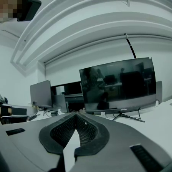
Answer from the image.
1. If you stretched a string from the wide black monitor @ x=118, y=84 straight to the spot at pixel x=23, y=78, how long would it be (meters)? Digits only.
2.145
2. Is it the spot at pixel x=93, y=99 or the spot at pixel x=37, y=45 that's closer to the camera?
spot at pixel x=93, y=99
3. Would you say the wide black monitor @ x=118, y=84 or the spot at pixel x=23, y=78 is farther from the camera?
spot at pixel x=23, y=78
